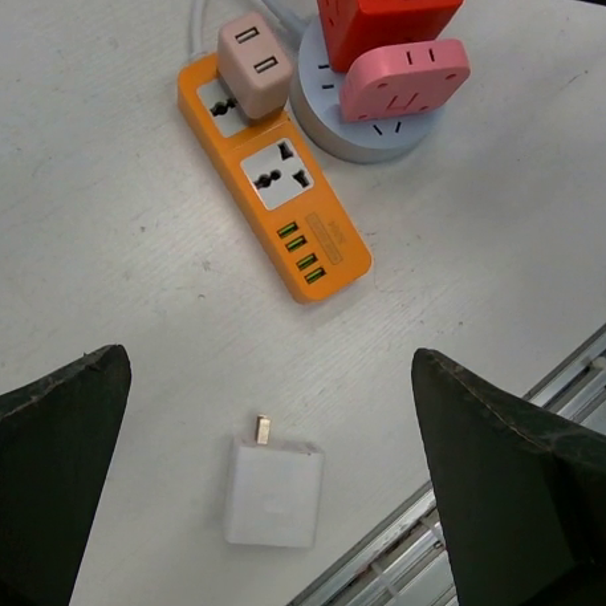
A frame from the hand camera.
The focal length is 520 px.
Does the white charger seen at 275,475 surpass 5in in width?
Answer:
Nope.
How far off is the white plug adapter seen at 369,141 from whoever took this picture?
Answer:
Looks like 12.6in.
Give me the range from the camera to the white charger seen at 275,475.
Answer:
Around 11.8in.
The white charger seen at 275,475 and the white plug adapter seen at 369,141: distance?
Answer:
About 8.2in, straight-line.
